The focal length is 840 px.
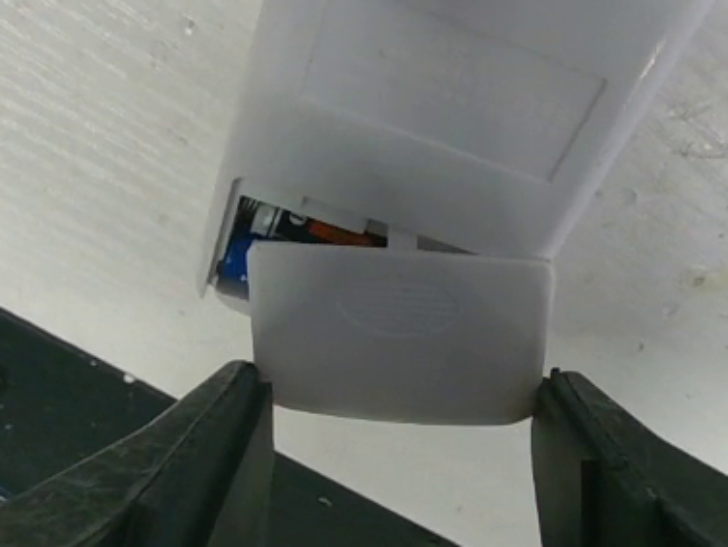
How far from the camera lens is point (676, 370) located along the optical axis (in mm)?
165

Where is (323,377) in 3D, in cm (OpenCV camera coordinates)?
(-0.6, 1.7, 14.0)

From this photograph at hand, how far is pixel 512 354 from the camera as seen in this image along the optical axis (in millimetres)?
134

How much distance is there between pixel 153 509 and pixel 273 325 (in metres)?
0.051

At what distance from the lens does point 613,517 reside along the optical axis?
0.098 m

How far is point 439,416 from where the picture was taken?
14.1 centimetres

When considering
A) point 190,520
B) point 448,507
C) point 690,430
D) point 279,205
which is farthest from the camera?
point 448,507

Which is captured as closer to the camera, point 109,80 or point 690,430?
point 109,80

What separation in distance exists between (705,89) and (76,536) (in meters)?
0.107

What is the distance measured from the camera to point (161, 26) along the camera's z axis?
0.131 meters

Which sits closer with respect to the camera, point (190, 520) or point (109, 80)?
point (190, 520)

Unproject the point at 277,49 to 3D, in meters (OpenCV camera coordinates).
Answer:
(-0.011, -0.029, 0.110)

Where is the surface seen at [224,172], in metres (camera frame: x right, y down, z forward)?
(-0.020, -0.015, 0.127)

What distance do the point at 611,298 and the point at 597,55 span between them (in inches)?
2.27

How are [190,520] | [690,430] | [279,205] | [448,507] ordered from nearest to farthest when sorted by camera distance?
[190,520] → [279,205] → [690,430] → [448,507]

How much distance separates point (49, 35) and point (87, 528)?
8.7cm

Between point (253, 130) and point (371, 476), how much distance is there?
0.106 metres

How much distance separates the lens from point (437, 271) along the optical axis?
0.421ft

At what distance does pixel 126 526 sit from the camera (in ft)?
0.267

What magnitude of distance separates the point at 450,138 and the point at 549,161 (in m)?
0.015

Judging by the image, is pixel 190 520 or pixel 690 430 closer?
pixel 190 520

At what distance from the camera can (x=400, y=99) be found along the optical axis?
4.42 inches

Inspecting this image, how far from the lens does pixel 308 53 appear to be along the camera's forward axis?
109 millimetres
